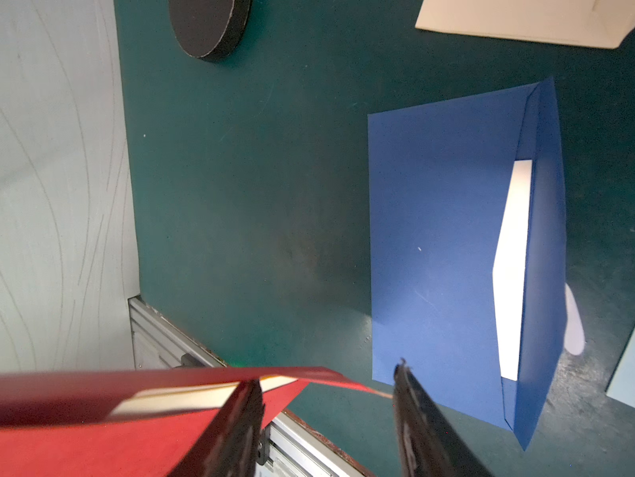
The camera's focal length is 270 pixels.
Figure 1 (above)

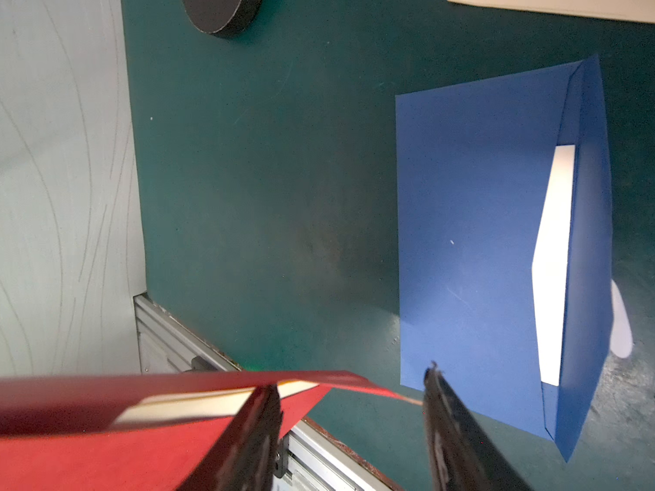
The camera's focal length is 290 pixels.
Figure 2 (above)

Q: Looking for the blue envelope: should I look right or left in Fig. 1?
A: Right.
